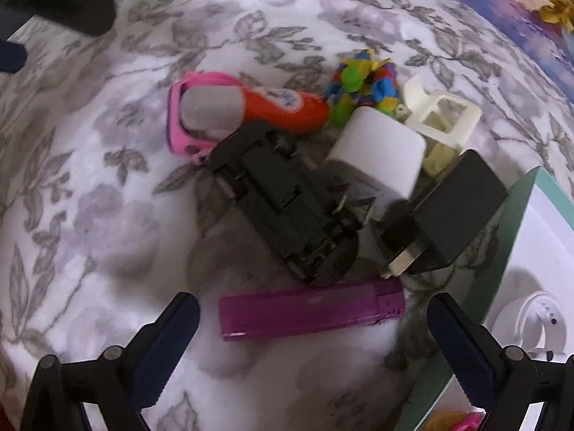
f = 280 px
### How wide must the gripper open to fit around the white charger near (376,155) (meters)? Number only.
0.039

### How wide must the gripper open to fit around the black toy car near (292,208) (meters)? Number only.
0.032

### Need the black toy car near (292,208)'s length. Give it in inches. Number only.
2.9

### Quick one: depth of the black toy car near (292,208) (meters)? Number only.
0.107

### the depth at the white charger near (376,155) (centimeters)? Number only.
11.4

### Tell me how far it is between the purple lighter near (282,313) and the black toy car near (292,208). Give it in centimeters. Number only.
4.2

